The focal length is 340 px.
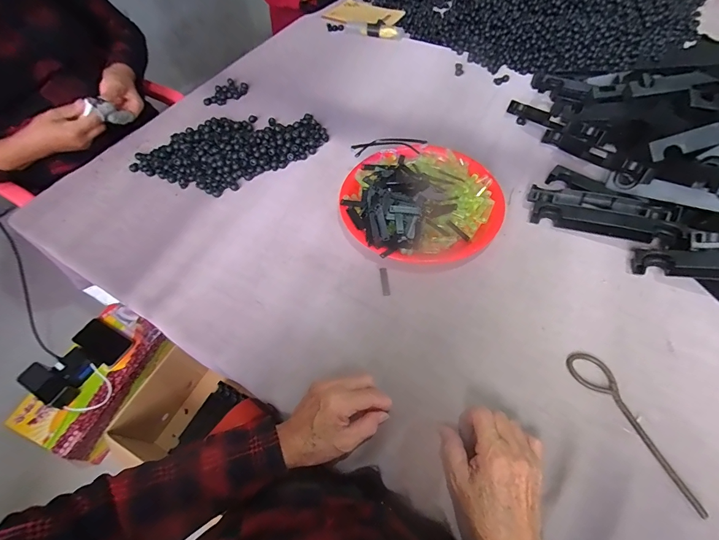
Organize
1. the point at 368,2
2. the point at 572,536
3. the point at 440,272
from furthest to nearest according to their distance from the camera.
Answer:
the point at 368,2 → the point at 440,272 → the point at 572,536

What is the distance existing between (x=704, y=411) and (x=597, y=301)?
0.159m

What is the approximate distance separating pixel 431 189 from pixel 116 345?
0.884 meters

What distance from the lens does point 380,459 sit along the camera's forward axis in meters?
0.377

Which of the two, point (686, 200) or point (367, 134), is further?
point (367, 134)

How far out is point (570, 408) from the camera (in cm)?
39.8

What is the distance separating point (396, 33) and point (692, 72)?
2.221 feet

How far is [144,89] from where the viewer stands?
33.66 inches

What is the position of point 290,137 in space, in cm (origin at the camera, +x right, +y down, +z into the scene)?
(-13.8, -26.5, 68.8)

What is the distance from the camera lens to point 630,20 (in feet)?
2.786

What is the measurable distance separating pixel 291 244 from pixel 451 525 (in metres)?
0.416

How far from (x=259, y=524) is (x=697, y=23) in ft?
5.012

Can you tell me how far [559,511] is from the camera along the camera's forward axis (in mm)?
345

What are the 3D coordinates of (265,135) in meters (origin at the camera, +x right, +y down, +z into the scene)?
(-0.185, -0.264, 0.677)

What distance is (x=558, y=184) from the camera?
602mm

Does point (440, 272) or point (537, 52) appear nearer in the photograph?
point (440, 272)

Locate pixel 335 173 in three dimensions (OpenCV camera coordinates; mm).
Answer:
(-43, -177, 632)

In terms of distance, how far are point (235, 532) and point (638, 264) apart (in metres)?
0.618

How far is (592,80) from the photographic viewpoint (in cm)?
69.9

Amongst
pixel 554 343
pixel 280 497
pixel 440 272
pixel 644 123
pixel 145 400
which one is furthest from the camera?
pixel 145 400

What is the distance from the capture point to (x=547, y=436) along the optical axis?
0.383 m

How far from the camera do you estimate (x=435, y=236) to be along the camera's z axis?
21.02 inches

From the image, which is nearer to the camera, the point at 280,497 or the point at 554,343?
the point at 280,497
